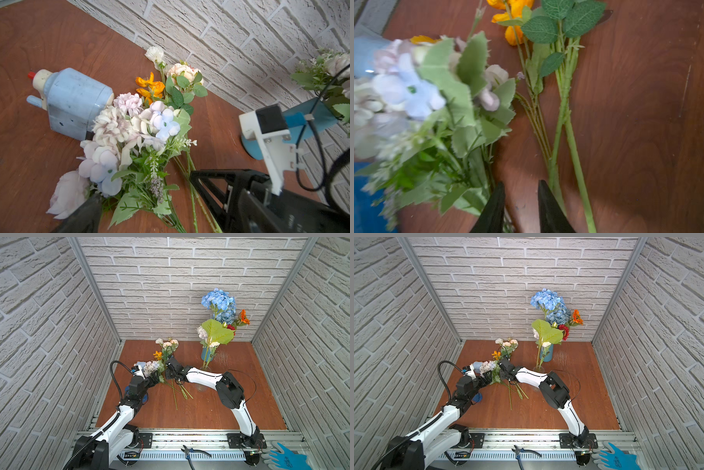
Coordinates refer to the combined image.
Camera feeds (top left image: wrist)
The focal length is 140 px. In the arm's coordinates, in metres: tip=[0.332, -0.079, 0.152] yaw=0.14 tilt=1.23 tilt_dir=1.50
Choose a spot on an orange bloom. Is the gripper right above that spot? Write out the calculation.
Orange bloom: pixel (149, 86)
Spot straight below the gripper: (118, 223)
Offset right in the image ≈ 0.007 m
Offset up in the image ≈ 0.245 m
Image right, in the arm's axes = (cos(yaw), sin(yaw)) = (cos(0.14), sin(0.14)) = (0.990, 0.140)
Image up, in the arm's axes = (-sin(yaw), cos(yaw)) = (-0.140, 0.990)
Move = offset right × image right + offset up × image up = 0.007 × (0.990, 0.140) + 0.245 × (-0.140, 0.990) = (-0.027, 0.244) m
New position = tip + move = (0.332, -0.079) + (-0.027, 0.244) = (0.305, 0.165) m
Length of the move = √((-0.027)² + 0.244²) = 0.245 m
Lined up (within 0.02 m)? 0.245 ≥ 0.02, so no
